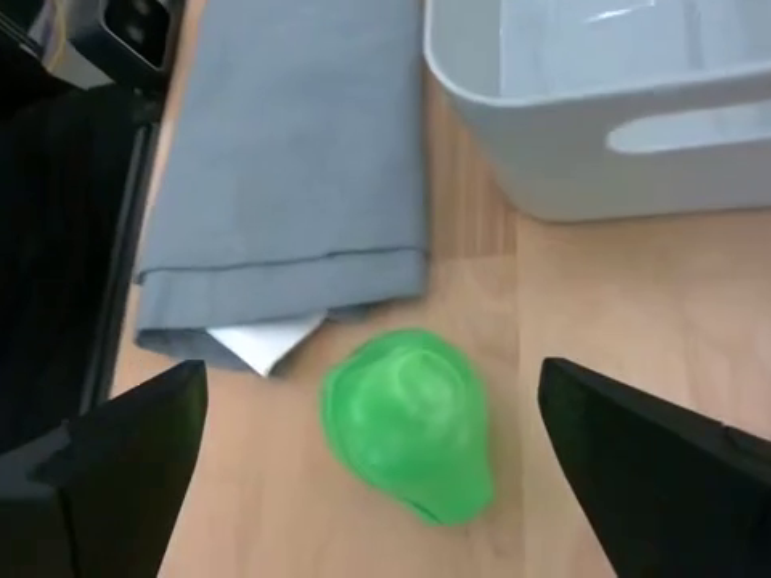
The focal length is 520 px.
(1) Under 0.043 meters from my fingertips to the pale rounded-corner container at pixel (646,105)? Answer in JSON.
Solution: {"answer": false}
